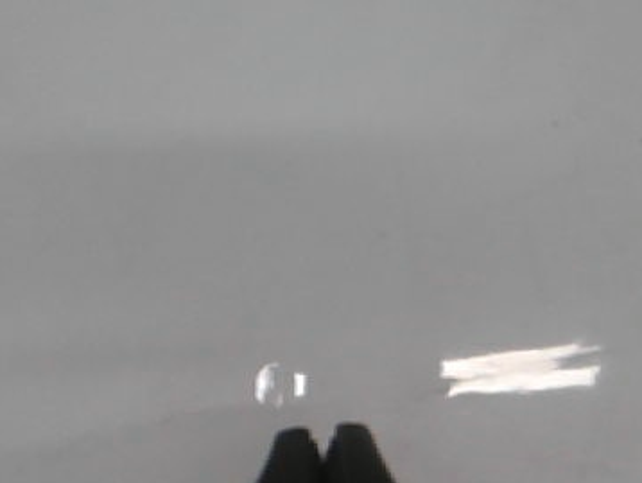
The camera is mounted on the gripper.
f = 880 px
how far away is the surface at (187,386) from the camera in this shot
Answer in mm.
149 mm.
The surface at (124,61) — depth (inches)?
5.9 in.
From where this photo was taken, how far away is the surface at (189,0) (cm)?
15.0 cm.
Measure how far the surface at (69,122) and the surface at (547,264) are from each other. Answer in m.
0.084 m.
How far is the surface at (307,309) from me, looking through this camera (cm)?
14.8 cm.
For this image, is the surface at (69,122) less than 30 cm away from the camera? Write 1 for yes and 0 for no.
1
